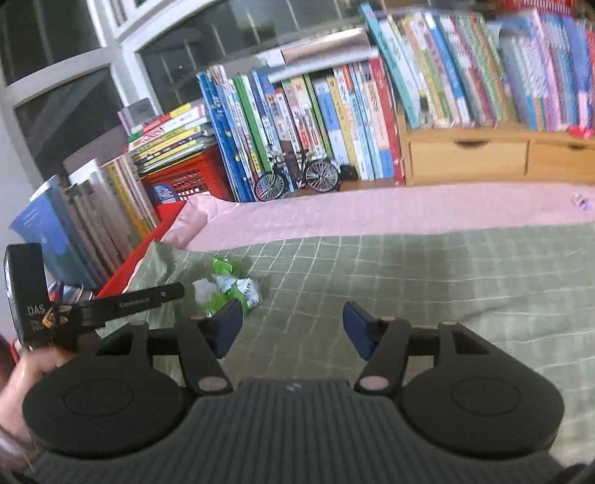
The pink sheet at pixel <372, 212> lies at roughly 16.7 inches from the camera.
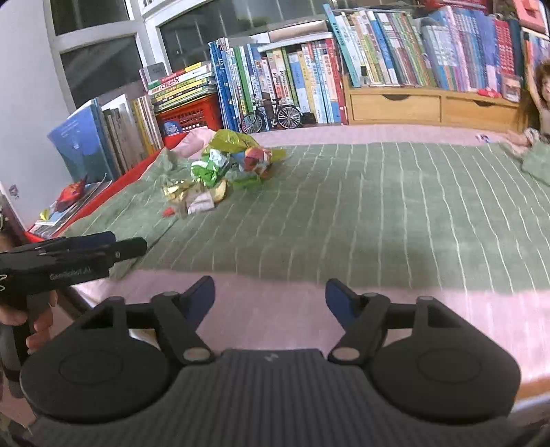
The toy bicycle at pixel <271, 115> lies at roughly 26.6 inches from the camera.
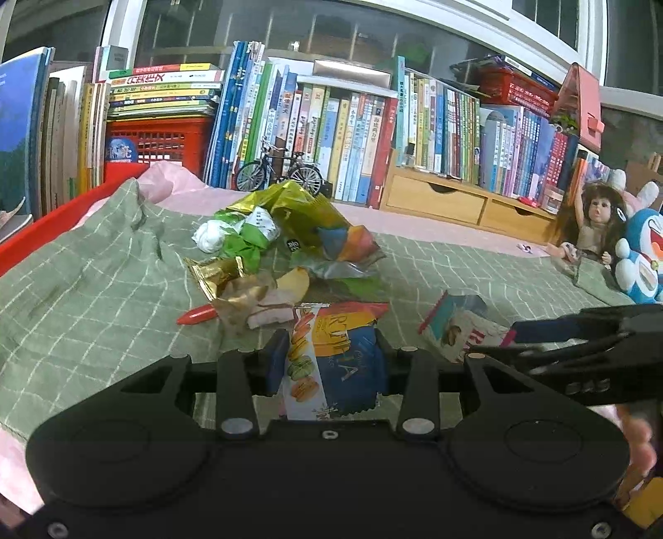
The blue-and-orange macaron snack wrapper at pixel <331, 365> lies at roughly 4.5 inches from the camera.
